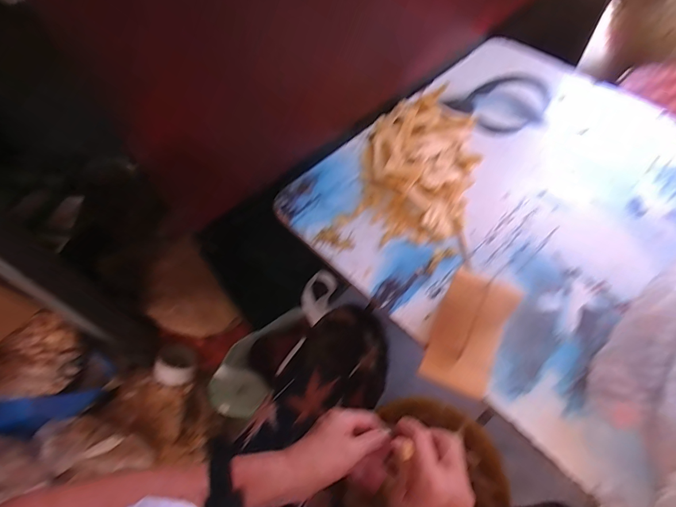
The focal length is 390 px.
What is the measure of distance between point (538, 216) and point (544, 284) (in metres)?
0.11

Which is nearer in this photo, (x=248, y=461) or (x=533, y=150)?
(x=248, y=461)

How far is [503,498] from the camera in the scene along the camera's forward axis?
574mm

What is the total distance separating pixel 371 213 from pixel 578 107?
0.41 metres

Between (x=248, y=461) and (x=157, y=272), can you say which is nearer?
(x=248, y=461)

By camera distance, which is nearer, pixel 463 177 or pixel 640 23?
pixel 463 177

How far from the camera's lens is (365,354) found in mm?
535

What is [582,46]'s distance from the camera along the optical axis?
1.19m

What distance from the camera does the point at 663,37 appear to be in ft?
3.69

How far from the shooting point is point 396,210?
1.833 ft

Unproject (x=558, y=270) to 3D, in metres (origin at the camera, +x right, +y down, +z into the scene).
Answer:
(0.285, 0.022, 0.503)

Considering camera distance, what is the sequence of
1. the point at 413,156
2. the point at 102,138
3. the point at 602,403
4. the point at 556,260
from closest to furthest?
1. the point at 602,403
2. the point at 556,260
3. the point at 413,156
4. the point at 102,138

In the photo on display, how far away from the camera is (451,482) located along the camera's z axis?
14.02 inches

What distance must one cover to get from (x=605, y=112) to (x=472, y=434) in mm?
568

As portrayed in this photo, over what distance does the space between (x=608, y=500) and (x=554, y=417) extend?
3.13 inches

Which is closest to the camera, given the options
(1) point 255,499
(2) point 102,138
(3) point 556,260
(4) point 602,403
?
(1) point 255,499

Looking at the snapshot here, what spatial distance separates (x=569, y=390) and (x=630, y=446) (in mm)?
71

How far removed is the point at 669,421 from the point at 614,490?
0.09m

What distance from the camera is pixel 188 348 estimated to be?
87.4 centimetres

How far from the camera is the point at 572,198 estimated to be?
557 millimetres

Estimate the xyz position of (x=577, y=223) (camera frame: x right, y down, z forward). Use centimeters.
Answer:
(32.9, -4.1, 53.5)

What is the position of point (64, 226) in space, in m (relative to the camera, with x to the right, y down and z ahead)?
(-0.519, -0.052, 0.736)

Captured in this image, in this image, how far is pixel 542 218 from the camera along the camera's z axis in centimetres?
54.3
